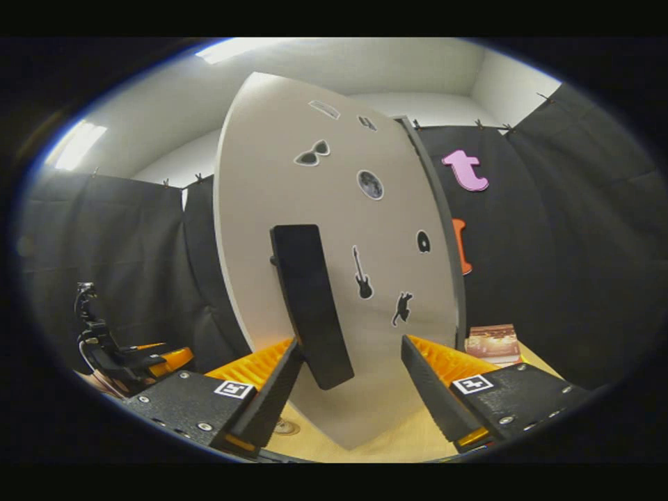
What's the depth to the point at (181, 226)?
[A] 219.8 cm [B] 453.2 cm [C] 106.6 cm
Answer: [C] 106.6 cm
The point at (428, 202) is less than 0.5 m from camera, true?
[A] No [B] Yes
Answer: [B] Yes
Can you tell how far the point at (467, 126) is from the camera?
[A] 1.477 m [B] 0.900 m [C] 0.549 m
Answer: [B] 0.900 m
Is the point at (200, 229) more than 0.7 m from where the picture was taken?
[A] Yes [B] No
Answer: [A] Yes
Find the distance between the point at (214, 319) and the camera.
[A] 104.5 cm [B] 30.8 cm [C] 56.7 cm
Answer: [A] 104.5 cm
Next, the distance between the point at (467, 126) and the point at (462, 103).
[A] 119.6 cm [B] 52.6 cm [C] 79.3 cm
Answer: [A] 119.6 cm
